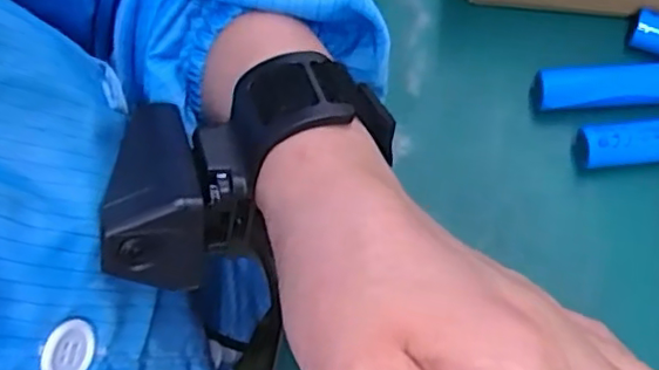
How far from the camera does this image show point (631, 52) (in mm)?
322

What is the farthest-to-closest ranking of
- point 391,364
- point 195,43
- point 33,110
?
1. point 195,43
2. point 33,110
3. point 391,364

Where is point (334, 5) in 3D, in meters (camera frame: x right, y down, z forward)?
(0.002, -0.065, 0.253)

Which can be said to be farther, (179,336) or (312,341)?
(179,336)

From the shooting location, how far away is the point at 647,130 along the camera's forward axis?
0.291 m

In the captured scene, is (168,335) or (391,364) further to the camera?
(168,335)

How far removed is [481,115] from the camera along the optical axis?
0.319 metres

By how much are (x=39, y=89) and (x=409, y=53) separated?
0.546 feet

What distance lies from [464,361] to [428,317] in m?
0.013

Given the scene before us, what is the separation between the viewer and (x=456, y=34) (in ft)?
1.091

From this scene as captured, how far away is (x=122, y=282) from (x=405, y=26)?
174 mm

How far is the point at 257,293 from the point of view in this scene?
477 mm

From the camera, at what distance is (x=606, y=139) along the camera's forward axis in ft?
0.954

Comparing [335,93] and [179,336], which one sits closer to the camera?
[335,93]

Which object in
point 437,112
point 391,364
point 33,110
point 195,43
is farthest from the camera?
point 437,112

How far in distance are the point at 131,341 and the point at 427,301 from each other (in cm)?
12.1

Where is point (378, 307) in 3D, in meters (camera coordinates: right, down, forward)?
(0.012, 0.031, 0.178)

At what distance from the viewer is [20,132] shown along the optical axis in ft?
0.707

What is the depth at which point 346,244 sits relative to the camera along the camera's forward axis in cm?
18.9

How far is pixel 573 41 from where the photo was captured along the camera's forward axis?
0.333 m

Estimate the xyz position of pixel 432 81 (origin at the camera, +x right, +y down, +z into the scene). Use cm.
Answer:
(4.8, -4.9, 32.4)

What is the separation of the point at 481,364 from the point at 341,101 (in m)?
0.093

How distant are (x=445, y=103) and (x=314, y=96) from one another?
116 millimetres
